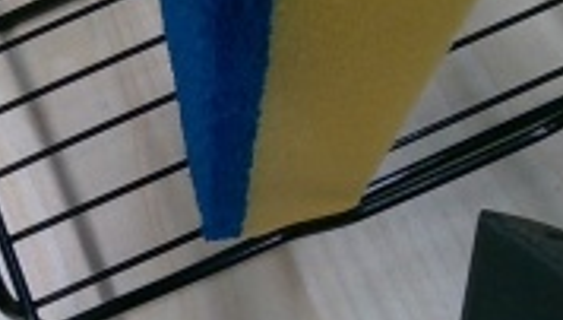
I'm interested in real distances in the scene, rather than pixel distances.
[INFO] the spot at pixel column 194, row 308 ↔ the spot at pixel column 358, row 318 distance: 44 mm.
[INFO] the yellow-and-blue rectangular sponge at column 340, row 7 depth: 79 mm.
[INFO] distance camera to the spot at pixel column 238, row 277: 192 mm.
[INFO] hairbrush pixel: No hairbrush in this image.
